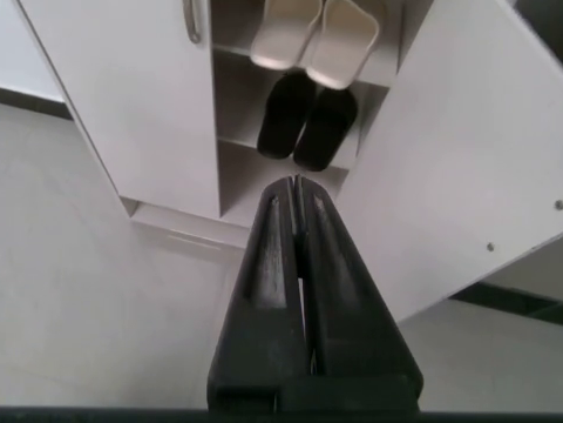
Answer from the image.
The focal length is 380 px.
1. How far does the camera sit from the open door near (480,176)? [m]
Depth: 0.420 m.
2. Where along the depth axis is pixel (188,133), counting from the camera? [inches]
Approximately 27.7 in.
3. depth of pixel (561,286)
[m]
Roughly 0.951 m.
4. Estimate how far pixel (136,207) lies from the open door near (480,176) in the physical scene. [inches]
It's about 36.6 in.
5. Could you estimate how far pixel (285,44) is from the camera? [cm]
I'd estimate 60.2 cm.
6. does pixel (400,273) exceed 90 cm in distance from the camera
no
